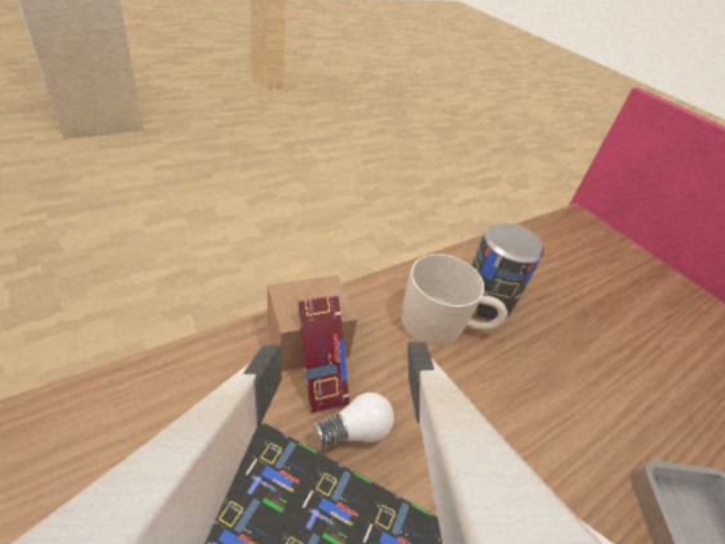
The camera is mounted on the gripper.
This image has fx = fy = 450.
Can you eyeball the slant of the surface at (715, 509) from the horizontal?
~0 degrees
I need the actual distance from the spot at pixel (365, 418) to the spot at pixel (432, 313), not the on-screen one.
~144 mm
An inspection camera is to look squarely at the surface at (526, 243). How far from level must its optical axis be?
~90 degrees
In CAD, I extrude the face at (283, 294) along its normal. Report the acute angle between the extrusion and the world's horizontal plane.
~90 degrees
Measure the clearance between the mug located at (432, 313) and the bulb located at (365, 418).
~108 mm
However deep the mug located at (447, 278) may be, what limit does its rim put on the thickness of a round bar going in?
~83 mm
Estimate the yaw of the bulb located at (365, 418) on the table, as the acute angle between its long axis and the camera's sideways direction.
~25 degrees
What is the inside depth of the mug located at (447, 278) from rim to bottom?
~69 mm
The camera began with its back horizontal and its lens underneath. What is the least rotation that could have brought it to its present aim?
~48 degrees
